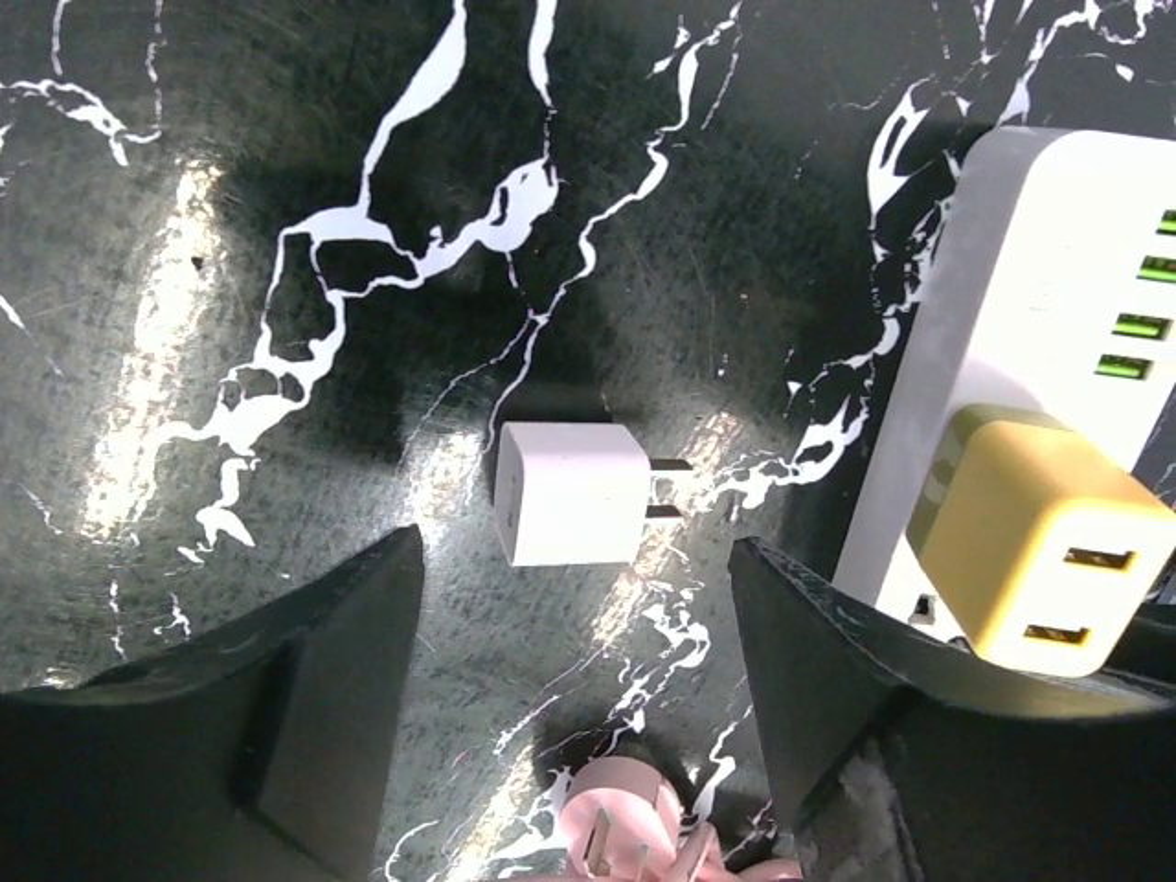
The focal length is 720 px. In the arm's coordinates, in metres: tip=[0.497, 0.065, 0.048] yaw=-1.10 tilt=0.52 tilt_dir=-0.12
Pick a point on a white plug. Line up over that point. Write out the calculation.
White plug: pixel (574, 482)
Going straight down, the gripper lands at: (573, 526)
Offset right in the picture ≈ 0.001 m
Offset up in the picture ≈ 0.010 m
Picture right, in the arm's axes = (cos(yaw), sin(yaw)) = (cos(-1.10), sin(-1.10)) = (0.454, -0.891)
Picture up, in the arm's axes = (-sin(yaw), cos(yaw)) = (0.891, 0.454)
Move = offset right × picture right + offset up × picture up = 0.001 × (0.454, -0.891) + 0.010 × (0.891, 0.454) = (0.009, 0.004) m
New position = tip + move = (0.497, 0.065) + (0.009, 0.004) = (0.506, 0.069) m
Length of the move = √(0.009² + 0.004²) = 0.010 m
Lined up already (within 0.02 m)? 0.010 < 0.02, so yes
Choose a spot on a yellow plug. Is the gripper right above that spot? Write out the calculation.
Yellow plug: pixel (1042, 546)
Going straight down, the gripper lands at: (573, 526)
Offset right in the picture ≈ 0.074 m
Offset up in the picture ≈ 0.011 m (measured in the arm's xy plane; from this camera angle, the point appears below the landing spot)
Picture right, in the arm's axes = (cos(yaw), sin(yaw)) = (cos(-1.10), sin(-1.10)) = (0.454, -0.891)
Picture up, in the arm's axes = (-sin(yaw), cos(yaw)) = (0.891, 0.454)
Move = offset right × picture right + offset up × picture up = 0.074 × (0.454, -0.891) + 0.011 × (0.891, 0.454) = (0.043, -0.061) m
New position = tip + move = (0.497, 0.065) + (0.043, -0.061) = (0.540, 0.004) m
Length of the move = √(0.043² + (-0.061)²) = 0.075 m
Lined up (within 0.02 m)? 0.075 ≥ 0.02, so no
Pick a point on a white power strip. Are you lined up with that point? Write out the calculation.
White power strip: pixel (1055, 221)
Going straight down, the gripper lands at: (573, 526)
Offset right in the picture ≈ 0.103 m
Offset up in the picture ≈ 0.062 m
Picture right, in the arm's axes = (cos(yaw), sin(yaw)) = (cos(-1.10), sin(-1.10)) = (0.454, -0.891)
Picture up, in the arm's axes = (-sin(yaw), cos(yaw)) = (0.891, 0.454)
Move = offset right × picture right + offset up × picture up = 0.103 × (0.454, -0.891) + 0.062 × (0.891, 0.454) = (0.102, -0.064) m
New position = tip + move = (0.497, 0.065) + (0.102, -0.064) = (0.599, 0.001) m
Length of the move = √(0.102² + (-0.064)²) = 0.120 m
Lined up (within 0.02 m)? 0.120 ≥ 0.02, so no
